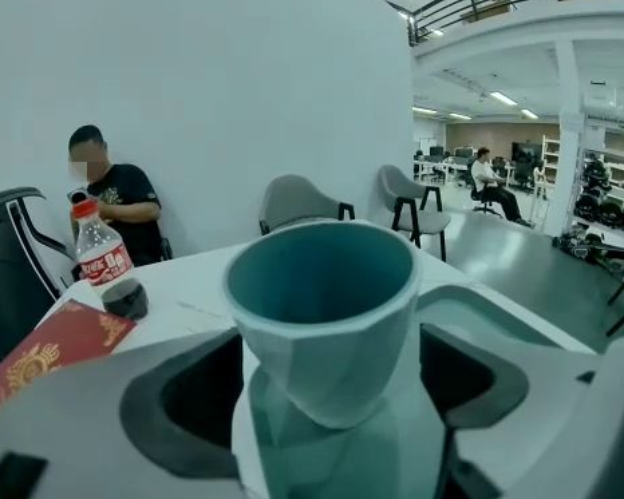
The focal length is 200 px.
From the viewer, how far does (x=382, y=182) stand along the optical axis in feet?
4.280

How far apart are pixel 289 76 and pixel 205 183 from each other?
781mm

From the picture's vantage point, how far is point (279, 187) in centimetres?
113.4

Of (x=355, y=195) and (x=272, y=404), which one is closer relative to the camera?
(x=272, y=404)

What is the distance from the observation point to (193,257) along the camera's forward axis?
37.7cm

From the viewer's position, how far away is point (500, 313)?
15.8 cm

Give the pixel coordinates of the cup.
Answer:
(322,320)

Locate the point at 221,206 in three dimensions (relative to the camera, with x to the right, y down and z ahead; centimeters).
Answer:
(-52.2, -23.8, 110.6)

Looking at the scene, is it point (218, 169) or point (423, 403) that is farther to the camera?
point (218, 169)

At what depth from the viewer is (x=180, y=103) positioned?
2.640ft

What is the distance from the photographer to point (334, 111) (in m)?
1.094

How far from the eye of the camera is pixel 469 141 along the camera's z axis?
4.443 metres

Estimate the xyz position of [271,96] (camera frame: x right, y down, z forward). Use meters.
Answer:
(-0.249, -0.847, 0.946)

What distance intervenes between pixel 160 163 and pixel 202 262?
0.936m

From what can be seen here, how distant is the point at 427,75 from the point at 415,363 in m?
4.554

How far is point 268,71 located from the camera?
877 millimetres

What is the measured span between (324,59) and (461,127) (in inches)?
241.60

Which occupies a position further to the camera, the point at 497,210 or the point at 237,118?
the point at 497,210
